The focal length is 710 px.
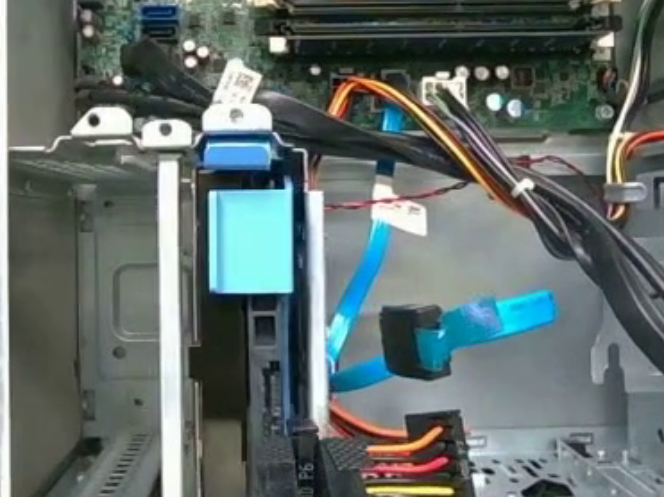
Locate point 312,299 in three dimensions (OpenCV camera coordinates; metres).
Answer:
(-0.006, 0.013, 0.191)

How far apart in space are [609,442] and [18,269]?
0.274 meters

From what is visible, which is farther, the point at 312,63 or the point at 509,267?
the point at 509,267

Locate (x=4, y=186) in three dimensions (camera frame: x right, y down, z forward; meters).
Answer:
(-0.078, -0.015, 0.163)

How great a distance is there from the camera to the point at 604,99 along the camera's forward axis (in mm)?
330

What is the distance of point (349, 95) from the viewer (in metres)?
0.287

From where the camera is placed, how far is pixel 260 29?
298 millimetres

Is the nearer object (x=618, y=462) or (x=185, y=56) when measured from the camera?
(x=185, y=56)

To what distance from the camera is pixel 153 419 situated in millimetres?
330

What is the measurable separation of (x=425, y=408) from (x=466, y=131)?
0.139 metres

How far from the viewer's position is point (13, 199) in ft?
0.776

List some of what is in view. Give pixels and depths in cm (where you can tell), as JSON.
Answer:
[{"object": "blue cable", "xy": [448, 335]}, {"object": "disk", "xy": [272, 365], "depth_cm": 18.6}]

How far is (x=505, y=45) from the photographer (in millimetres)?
309

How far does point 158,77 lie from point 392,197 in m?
0.100

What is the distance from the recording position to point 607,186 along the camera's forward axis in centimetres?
31.6

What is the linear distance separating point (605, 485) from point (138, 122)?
23.7 centimetres

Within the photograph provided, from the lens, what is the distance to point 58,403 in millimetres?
274

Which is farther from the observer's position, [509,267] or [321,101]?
[509,267]
